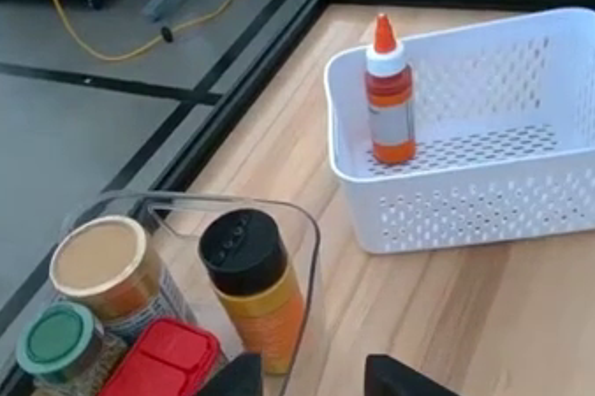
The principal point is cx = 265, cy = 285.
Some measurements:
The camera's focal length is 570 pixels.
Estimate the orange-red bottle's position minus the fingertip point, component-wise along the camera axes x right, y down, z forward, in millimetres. (76, -172, 289)
